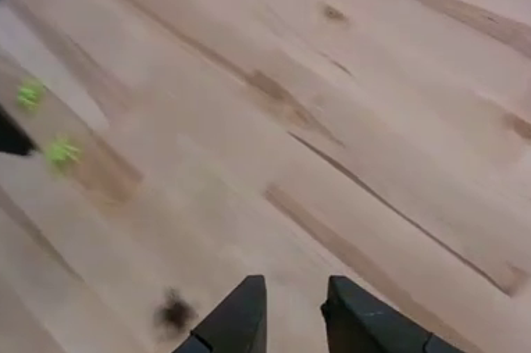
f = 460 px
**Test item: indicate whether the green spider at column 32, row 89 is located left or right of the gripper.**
left

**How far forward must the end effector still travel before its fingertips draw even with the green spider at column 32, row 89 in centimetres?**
30.3

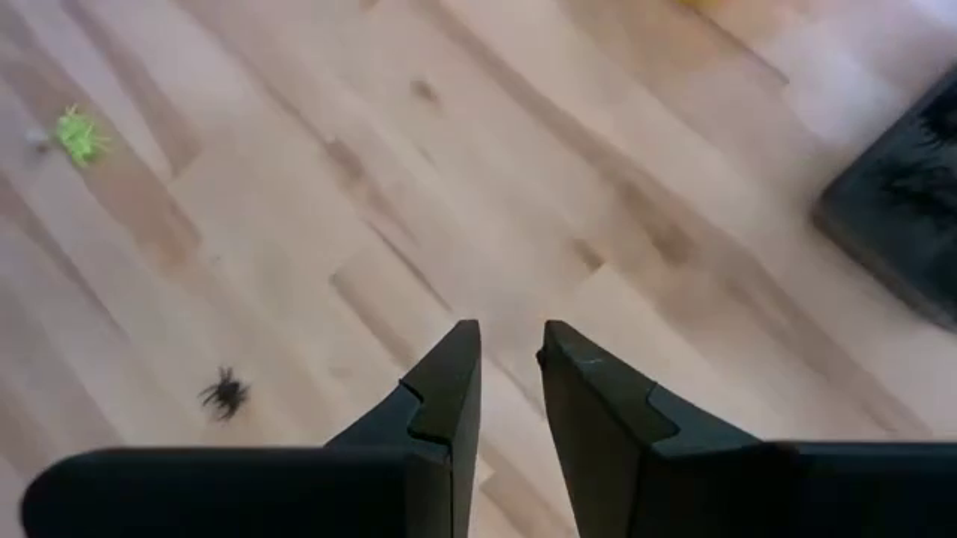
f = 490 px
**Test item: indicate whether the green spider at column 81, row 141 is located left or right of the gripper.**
left

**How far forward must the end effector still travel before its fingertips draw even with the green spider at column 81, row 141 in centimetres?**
26.1

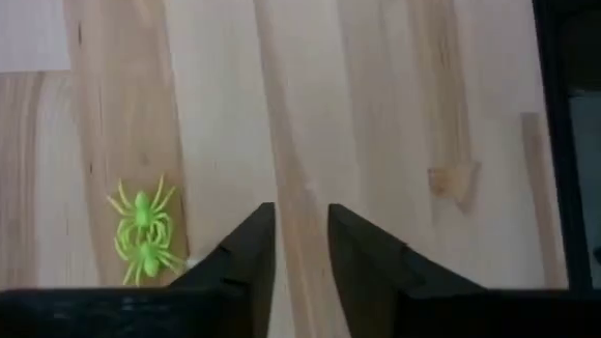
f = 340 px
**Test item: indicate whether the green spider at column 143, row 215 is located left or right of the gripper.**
left

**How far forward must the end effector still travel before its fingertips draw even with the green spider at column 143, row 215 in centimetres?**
3.7

